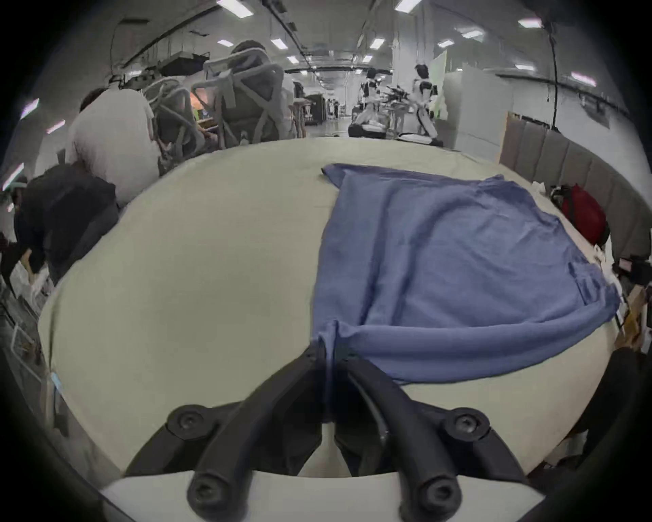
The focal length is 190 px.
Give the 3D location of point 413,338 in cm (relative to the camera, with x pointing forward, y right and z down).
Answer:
(13.9, 7.0, 6.2)

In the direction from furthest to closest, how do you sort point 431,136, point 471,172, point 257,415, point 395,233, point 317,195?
point 431,136 > point 471,172 > point 317,195 > point 395,233 > point 257,415

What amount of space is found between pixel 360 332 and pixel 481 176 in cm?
79.4

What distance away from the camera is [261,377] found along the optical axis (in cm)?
14.4

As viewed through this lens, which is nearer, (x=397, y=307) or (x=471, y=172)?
(x=397, y=307)

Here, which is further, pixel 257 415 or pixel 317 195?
pixel 317 195

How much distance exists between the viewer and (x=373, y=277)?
20.4 centimetres

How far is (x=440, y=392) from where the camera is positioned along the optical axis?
0.405ft

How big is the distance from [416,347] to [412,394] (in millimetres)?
43

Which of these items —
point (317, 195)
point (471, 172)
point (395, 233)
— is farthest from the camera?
point (471, 172)

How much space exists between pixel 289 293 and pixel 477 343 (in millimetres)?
196

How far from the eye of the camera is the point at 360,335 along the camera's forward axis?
0.469ft

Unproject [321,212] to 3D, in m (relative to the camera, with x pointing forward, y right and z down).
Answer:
(0.315, -0.008, -0.081)

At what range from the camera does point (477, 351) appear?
0.128 metres

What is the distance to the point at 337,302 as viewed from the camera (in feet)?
0.615

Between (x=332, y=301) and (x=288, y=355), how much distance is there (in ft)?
0.222

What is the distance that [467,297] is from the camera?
0.182m

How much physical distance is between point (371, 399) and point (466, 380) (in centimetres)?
14.2

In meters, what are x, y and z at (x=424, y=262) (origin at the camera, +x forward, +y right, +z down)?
(0.217, 0.120, 0.001)

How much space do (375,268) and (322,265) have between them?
61 mm

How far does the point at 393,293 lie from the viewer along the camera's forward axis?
185mm

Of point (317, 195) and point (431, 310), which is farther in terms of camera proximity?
point (317, 195)

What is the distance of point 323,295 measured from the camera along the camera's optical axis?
0.196m
